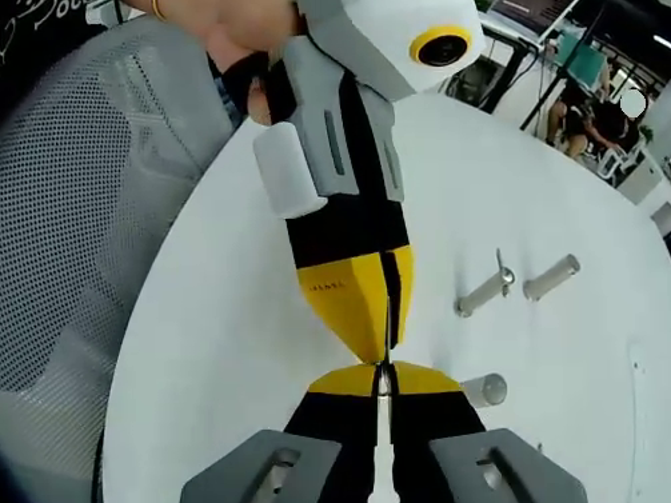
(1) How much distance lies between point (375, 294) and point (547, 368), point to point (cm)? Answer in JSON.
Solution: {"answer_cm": 23.2}
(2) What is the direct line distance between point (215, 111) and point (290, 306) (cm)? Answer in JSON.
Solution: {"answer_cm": 23.6}
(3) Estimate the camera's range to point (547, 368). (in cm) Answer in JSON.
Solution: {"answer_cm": 19.9}
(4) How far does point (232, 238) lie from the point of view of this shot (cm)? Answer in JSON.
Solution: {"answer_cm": 22.3}
